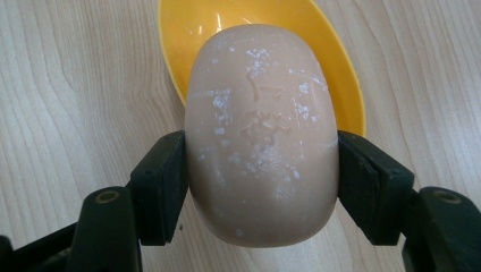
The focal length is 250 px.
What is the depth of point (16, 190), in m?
0.152
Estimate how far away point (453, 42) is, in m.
0.172
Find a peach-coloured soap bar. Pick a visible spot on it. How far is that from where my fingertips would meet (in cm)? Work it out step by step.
Where the fingertips would meet: pixel (259, 150), depth ≈ 11.2 cm
Peach-coloured soap bar: pixel (261, 130), depth ≈ 7.4 cm
Ahead = object depth - fingertip depth = 7.4 - 11.2 = -3.8 cm
Right of the fingertips ≈ -0.2 cm
Down from the fingertips ≈ -0.8 cm
Total distance = sqrt(ahead^2 + right^2 + down^2) = sqrt((-3.8)^2 + (-0.2)^2 + (-0.8)^2) = 3.9 cm
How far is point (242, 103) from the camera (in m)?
0.077
